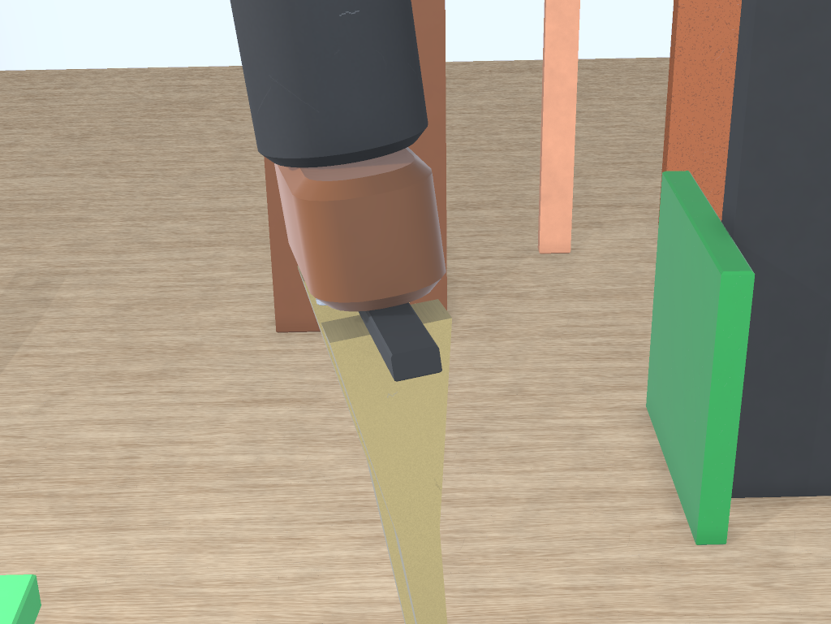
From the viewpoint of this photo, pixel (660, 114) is 4.42 m away.
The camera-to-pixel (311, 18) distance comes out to 0.28 m.
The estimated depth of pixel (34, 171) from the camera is 3.99 m.
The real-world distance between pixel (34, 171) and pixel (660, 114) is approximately 2.09 m.
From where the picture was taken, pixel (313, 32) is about 0.28 m away.
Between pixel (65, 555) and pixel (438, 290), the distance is 1.07 m.
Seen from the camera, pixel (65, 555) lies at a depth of 2.17 m.
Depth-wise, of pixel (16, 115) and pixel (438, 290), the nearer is pixel (438, 290).
